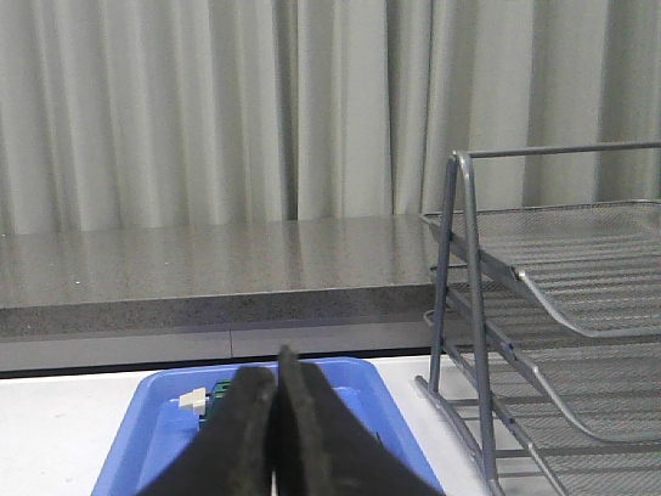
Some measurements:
Compute the lateral displacement of the rack at column 564, row 315 from the center of the fingertips. Give it in inches. Leave out the unit. Use signs: + is right.
=> 7.4
How far is the rack at column 564, row 315 beyond where the jaws currently end, along the gripper axis in inches? Leave out the unit.
=> 9.7
